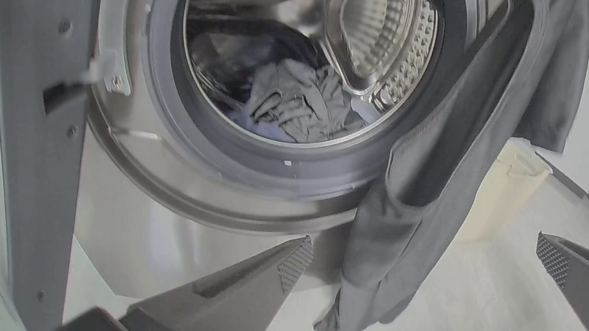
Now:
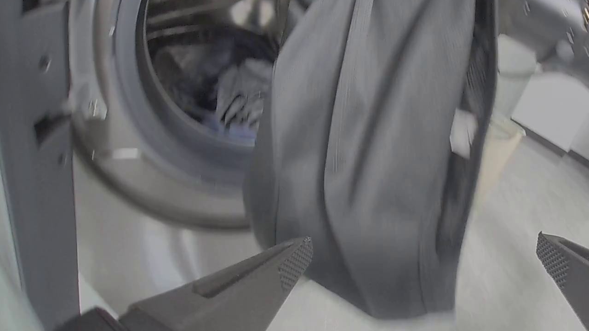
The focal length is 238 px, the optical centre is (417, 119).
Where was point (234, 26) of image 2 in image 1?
[279, 24]
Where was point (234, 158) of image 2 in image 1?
[261, 157]
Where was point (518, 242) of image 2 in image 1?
[526, 278]
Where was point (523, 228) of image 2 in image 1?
[532, 265]
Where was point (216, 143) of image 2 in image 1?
[244, 136]
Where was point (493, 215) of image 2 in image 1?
[505, 249]
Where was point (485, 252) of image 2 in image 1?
[492, 286]
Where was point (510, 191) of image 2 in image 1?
[526, 226]
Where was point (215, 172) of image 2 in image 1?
[240, 169]
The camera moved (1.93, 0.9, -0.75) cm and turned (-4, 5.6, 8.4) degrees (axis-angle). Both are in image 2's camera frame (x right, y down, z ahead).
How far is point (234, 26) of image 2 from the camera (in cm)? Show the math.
Match in image 1: (279, 24)
Lens distortion: too large to triangulate
Depth by eye ≈ 35.7 cm
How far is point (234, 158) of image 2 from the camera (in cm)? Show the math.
Match in image 1: (261, 157)
Lens distortion: too large to triangulate
Depth by eye ≈ 24.0 cm
